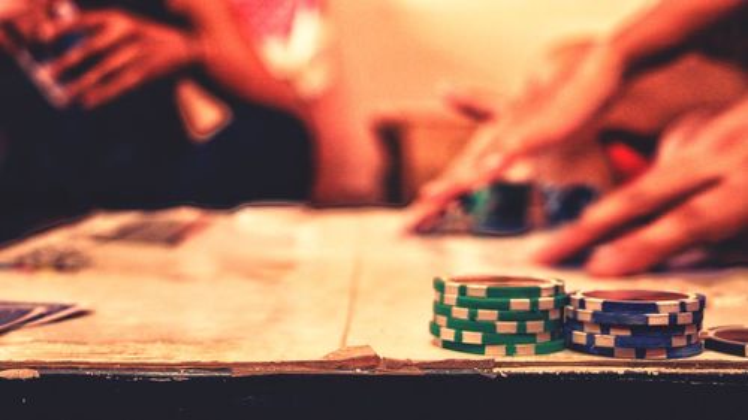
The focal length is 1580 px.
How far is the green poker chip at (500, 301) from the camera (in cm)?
44.9
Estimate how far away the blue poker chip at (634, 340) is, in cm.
43.7
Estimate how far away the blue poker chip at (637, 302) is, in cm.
44.5
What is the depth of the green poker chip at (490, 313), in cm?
44.8
